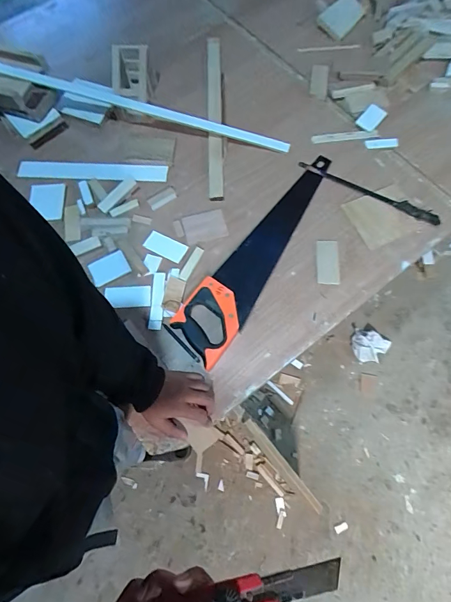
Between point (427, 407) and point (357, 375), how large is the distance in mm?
267

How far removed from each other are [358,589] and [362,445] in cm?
43.1

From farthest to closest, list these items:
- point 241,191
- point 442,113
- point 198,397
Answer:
point 442,113 → point 241,191 → point 198,397

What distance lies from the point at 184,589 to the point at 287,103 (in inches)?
42.30

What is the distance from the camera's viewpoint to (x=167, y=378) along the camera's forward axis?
0.659 metres

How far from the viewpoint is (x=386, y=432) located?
136.1 cm

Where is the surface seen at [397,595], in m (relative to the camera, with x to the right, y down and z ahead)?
(0.539, 0.920, 1.194)

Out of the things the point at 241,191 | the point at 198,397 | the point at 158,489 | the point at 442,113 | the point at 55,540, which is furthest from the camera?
the point at 158,489

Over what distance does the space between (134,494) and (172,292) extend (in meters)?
0.916

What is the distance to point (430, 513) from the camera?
1.273 m

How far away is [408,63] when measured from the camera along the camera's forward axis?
1004 millimetres

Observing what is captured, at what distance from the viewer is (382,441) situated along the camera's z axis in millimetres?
1350

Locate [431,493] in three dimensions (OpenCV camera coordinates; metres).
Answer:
(0.698, 0.651, 1.294)

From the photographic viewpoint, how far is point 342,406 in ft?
4.596

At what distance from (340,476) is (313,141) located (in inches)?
42.81

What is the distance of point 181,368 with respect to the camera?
27.83 inches

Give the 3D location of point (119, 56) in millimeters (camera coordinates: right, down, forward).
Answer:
(-264, -611, 955)

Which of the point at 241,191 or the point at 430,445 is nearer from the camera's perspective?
the point at 241,191

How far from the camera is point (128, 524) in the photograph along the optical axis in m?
1.279

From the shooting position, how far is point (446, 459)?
1.320 metres

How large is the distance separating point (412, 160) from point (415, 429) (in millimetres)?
957

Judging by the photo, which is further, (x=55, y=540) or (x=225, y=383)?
(x=225, y=383)

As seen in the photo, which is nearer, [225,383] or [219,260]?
[225,383]
